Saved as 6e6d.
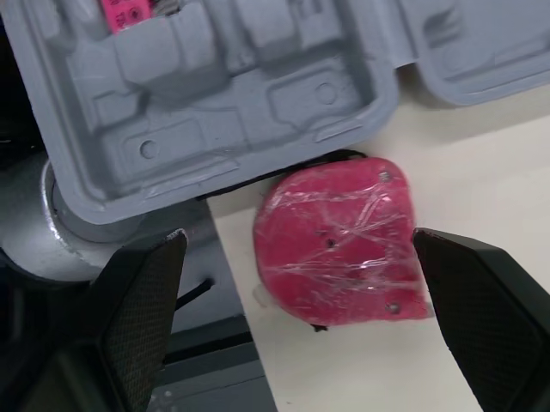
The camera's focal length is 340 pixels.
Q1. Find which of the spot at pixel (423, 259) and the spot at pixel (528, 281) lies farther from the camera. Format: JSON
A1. {"value": "spot at pixel (423, 259)"}

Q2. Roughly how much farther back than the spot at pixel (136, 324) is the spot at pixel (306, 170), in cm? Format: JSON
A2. {"value_cm": 5.1}

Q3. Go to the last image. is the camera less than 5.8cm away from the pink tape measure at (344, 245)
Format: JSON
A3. {"value": false}

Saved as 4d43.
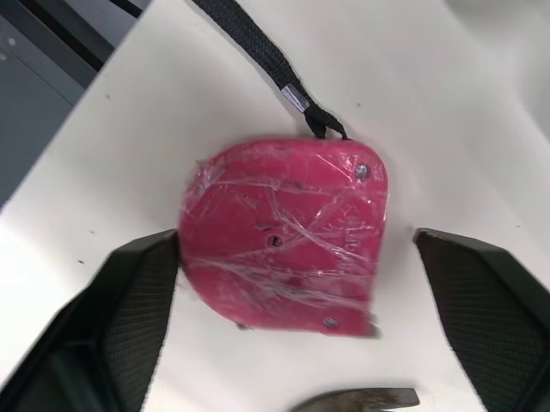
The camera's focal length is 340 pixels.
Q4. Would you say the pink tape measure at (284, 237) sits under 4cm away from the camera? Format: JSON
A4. {"value": false}

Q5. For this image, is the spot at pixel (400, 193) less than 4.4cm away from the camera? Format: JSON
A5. {"value": false}

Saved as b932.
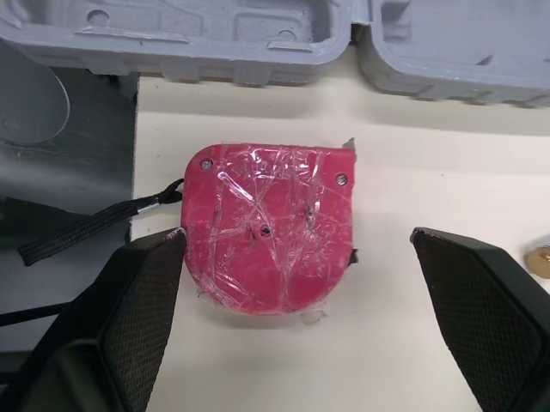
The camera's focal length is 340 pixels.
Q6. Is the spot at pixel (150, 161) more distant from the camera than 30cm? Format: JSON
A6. {"value": false}

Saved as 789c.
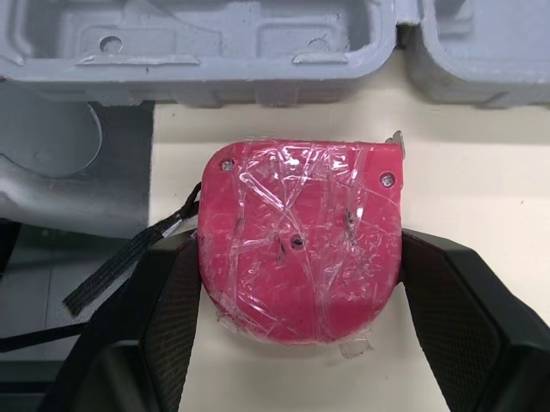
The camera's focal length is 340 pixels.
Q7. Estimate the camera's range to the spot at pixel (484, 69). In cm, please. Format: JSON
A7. {"value_cm": 9.4}

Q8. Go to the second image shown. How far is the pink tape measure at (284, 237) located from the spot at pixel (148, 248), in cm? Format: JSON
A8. {"value_cm": 3.3}

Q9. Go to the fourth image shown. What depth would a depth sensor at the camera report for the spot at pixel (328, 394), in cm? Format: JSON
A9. {"value_cm": 9.6}

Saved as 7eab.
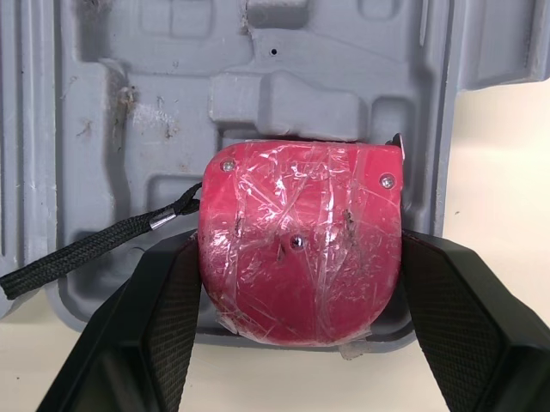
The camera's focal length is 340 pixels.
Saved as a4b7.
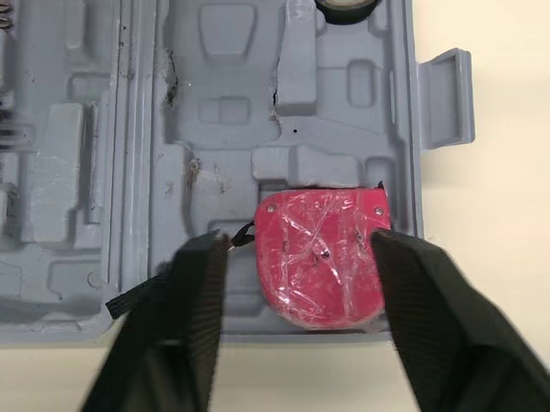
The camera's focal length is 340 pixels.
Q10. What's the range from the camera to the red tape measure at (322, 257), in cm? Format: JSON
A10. {"value_cm": 13.4}

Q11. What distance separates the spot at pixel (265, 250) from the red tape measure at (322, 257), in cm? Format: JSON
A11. {"value_cm": 2.3}

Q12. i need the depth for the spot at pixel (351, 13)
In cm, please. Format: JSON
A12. {"value_cm": 15.9}

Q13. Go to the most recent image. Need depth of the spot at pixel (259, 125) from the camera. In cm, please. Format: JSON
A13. {"value_cm": 16.1}

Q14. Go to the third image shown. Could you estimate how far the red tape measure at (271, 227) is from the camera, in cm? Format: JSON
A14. {"value_cm": 10.7}

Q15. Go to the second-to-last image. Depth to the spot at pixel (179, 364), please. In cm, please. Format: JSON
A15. {"value_cm": 7.5}

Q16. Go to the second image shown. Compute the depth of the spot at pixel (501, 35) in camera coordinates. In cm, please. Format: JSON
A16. {"value_cm": 8.3}

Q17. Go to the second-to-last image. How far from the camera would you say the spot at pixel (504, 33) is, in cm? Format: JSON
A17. {"value_cm": 8.9}

